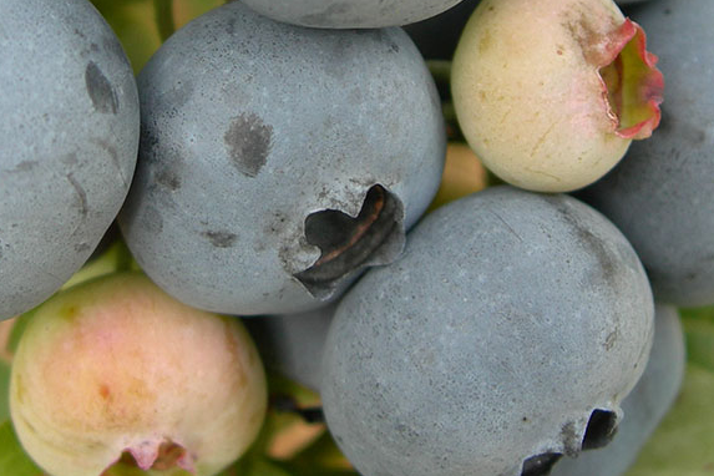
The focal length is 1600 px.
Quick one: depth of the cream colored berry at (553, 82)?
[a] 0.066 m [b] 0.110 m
a

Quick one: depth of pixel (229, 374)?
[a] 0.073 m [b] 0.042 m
a

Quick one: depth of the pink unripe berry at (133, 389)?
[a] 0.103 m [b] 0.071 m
b

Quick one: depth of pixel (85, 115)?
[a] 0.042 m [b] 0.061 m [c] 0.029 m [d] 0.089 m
b

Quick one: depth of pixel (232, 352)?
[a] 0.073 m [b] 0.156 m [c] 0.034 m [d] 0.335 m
a

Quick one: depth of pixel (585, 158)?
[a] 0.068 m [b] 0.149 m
a

